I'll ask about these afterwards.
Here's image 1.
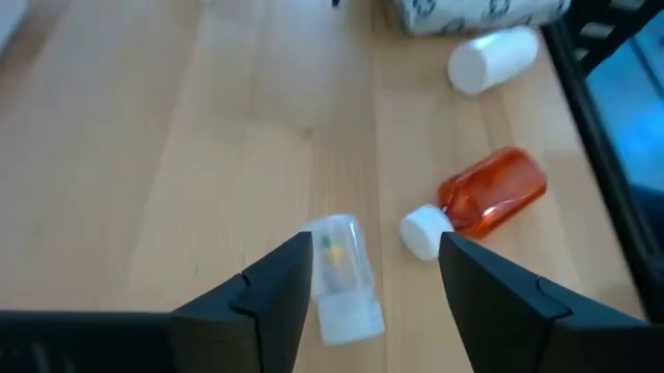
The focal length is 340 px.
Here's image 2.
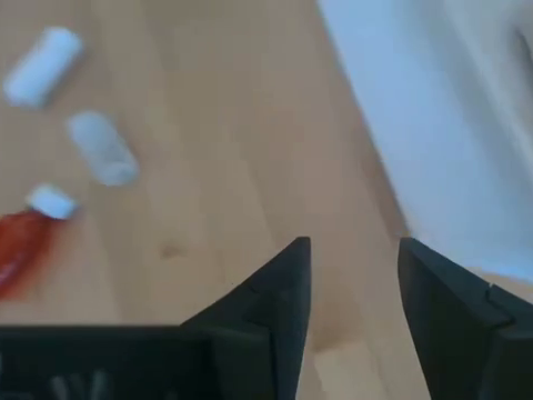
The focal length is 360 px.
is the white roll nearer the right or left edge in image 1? right
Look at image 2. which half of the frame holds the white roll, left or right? left
